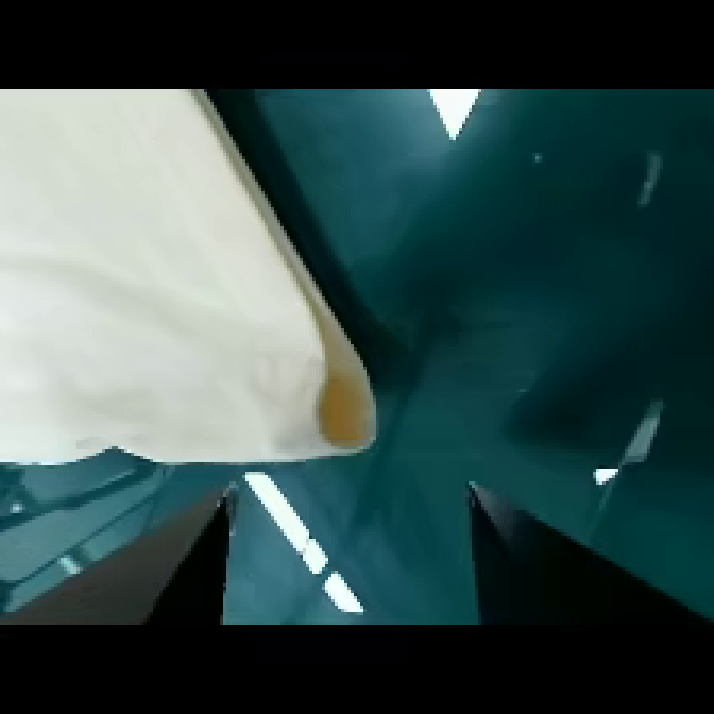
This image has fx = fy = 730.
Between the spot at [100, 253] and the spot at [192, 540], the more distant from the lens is the spot at [100, 253].
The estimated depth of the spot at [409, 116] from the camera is 13.8 cm.
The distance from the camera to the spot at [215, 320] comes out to 17.7 cm.
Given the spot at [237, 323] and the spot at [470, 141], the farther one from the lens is the spot at [237, 323].
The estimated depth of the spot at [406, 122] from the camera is 13.9 cm.
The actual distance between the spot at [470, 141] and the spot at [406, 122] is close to 1.3 cm.
